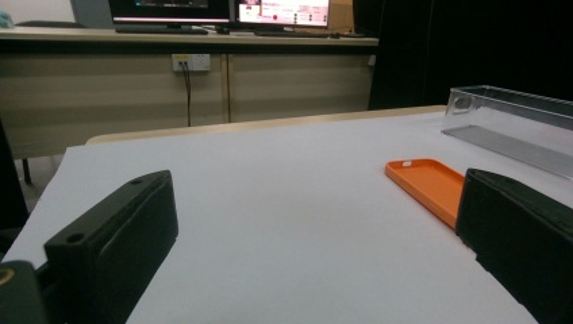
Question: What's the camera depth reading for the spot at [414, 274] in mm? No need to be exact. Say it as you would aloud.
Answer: two hundred nine millimetres

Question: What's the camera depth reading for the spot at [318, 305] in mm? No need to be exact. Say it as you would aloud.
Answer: one hundred eighty-three millimetres

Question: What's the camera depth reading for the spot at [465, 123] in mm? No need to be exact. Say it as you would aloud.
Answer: four hundred fifty-three millimetres

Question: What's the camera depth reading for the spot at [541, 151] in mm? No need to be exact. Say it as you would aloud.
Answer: three hundred seventy-one millimetres

